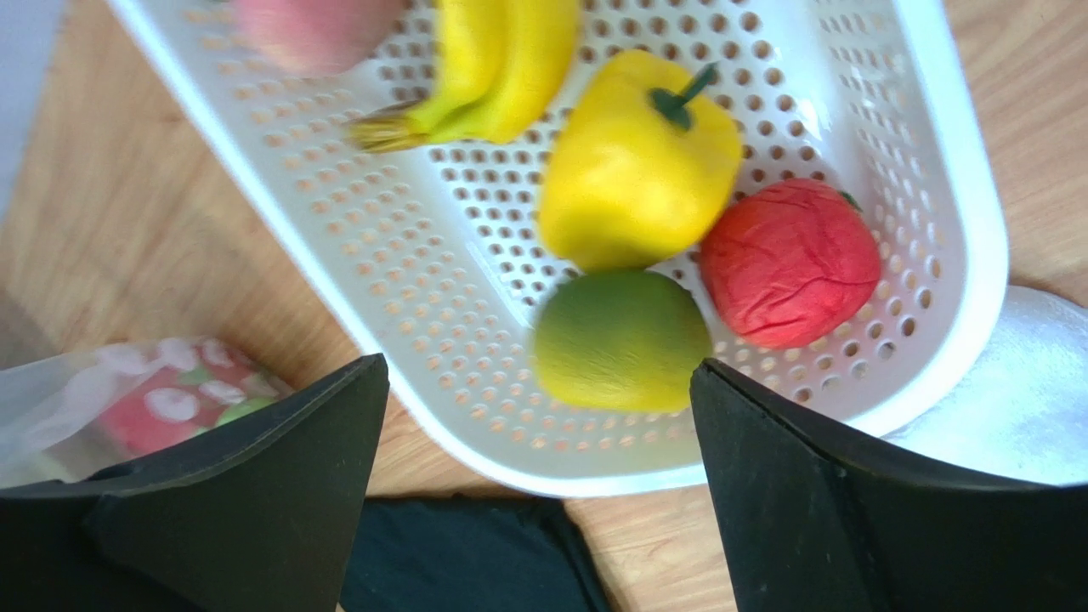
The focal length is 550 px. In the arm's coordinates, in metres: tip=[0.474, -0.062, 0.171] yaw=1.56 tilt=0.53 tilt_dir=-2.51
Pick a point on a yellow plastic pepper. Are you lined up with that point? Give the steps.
Yellow plastic pepper: at (639, 166)
Where the gripper would land: (609, 254)
Gap right in the picture ~ 0.013 m
Gap up in the picture ~ 0.039 m
Picture right, in the arm's axes = (cos(yaw), sin(yaw)) = (cos(1.56), sin(1.56)) = (0.011, 1.000)
Picture up, in the arm's axes = (-sin(yaw), cos(yaw)) = (-1.000, 0.011)
Move = gap right * picture right + gap up * picture up = 0.013 * (0.011, 1.000) + 0.039 * (-1.000, 0.011) = (-0.039, 0.013) m
Goal = tip + move = (0.474, -0.062) + (-0.039, 0.013) = (0.435, -0.049) m
Length of the move = sqrt((-0.039)**2 + 0.013**2) = 0.041 m
Lined up (within 0.02 m)? 0.041 >= 0.02, so no
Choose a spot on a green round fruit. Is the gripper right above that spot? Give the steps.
Green round fruit: at (622, 338)
Where the gripper would land: (609, 254)
Gap right in the picture ~ 0.012 m
Gap up in the picture ~ -0.025 m
Picture right, in the arm's axes = (cos(yaw), sin(yaw)) = (cos(1.56), sin(1.56)) = (0.011, 1.000)
Picture up, in the arm's axes = (-sin(yaw), cos(yaw)) = (-1.000, 0.011)
Move = gap right * picture right + gap up * picture up = 0.012 * (0.011, 1.000) + (-0.025) * (-1.000, 0.011) = (0.025, 0.012) m
Goal = tip + move = (0.474, -0.062) + (0.025, 0.012) = (0.499, -0.050) m
Length of the move = sqrt(0.025**2 + 0.012**2) = 0.028 m
Lined up (within 0.02 m)? 0.028 >= 0.02, so no
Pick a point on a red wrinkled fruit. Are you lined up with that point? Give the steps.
Red wrinkled fruit: at (789, 262)
Where the gripper would land: (609, 254)
Gap right in the picture ~ 0.067 m
Gap up in the picture ~ 0.007 m
Picture right, in the arm's axes = (cos(yaw), sin(yaw)) = (cos(1.56), sin(1.56)) = (0.011, 1.000)
Picture up, in the arm's axes = (-sin(yaw), cos(yaw)) = (-1.000, 0.011)
Move = gap right * picture right + gap up * picture up = 0.067 * (0.011, 1.000) + 0.007 * (-1.000, 0.011) = (-0.006, 0.067) m
Goal = tip + move = (0.474, -0.062) + (-0.006, 0.067) = (0.468, 0.005) m
Length of the move = sqrt((-0.006)**2 + 0.067**2) = 0.067 m
Lined up (within 0.02 m)? 0.067 >= 0.02, so no
